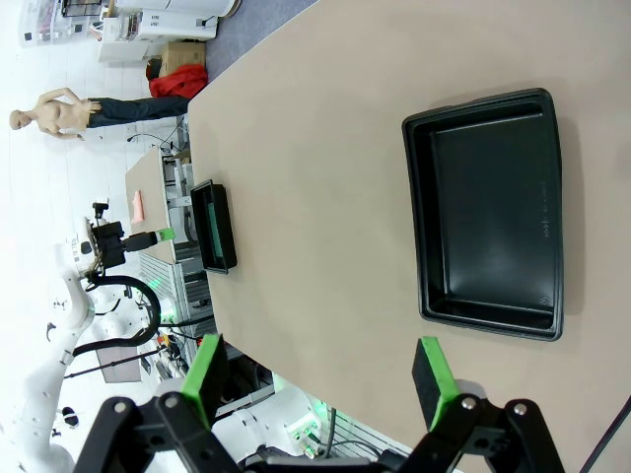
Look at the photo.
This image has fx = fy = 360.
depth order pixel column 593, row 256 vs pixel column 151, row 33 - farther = Pixel column 151, row 33.
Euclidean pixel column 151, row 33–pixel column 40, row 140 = 4 ft.
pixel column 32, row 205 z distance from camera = 7 ft.
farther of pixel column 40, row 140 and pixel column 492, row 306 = Pixel column 40, row 140.
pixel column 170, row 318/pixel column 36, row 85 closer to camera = Pixel column 170, row 318.
